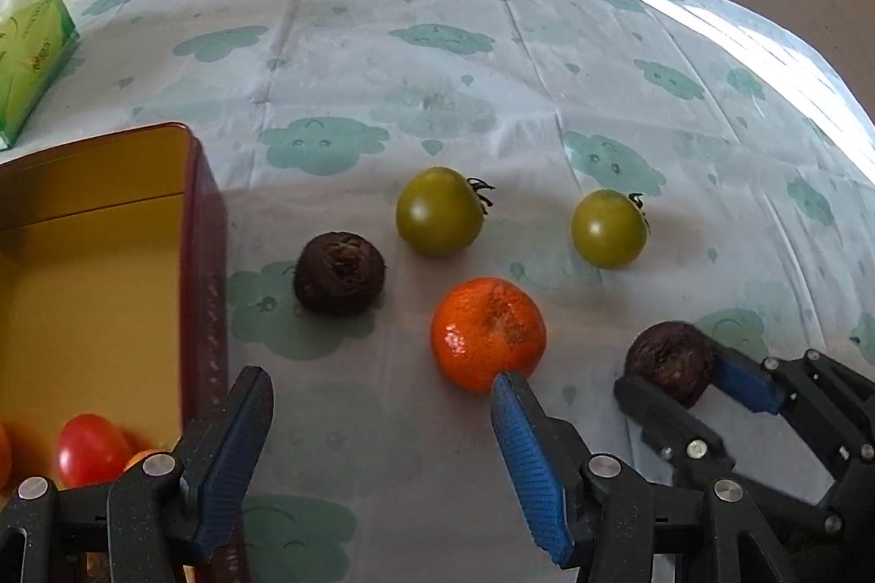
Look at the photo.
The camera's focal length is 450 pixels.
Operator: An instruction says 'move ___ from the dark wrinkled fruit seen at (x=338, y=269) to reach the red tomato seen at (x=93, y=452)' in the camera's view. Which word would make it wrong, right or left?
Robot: Right
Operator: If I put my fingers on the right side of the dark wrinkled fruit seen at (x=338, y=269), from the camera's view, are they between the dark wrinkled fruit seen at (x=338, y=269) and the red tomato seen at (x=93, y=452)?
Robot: No
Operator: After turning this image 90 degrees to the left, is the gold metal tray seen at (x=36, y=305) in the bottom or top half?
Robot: Bottom
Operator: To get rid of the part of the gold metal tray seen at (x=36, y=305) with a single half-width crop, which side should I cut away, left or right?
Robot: Left
